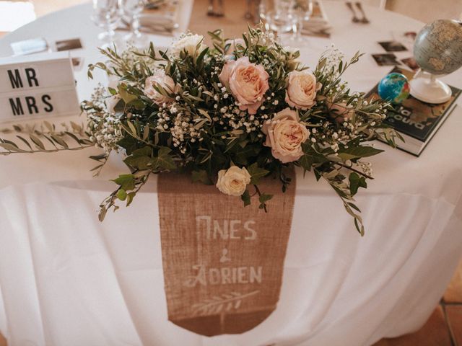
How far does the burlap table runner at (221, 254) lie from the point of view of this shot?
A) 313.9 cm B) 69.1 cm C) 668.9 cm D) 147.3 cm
D) 147.3 cm
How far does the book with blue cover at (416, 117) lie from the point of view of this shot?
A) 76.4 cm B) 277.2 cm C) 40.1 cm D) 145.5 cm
D) 145.5 cm
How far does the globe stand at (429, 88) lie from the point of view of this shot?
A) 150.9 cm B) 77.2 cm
A) 150.9 cm
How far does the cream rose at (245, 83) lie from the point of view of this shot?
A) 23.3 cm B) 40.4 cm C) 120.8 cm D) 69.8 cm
C) 120.8 cm
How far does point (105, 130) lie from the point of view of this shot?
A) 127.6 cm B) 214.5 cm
A) 127.6 cm
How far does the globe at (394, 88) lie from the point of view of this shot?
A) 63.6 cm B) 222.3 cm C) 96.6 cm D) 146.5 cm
D) 146.5 cm
